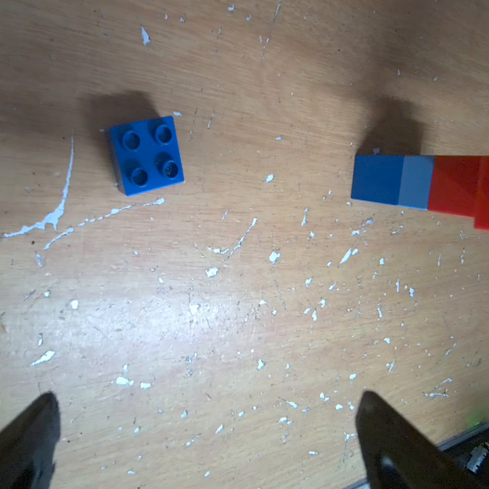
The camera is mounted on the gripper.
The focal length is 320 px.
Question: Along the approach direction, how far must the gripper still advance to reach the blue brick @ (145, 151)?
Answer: 3.6 in.

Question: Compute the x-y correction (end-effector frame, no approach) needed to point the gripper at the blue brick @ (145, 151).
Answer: 1.1 in to the left; 2.0 in up.

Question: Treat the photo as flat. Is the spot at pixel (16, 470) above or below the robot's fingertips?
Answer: Below.

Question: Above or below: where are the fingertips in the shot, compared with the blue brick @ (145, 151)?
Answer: Below.

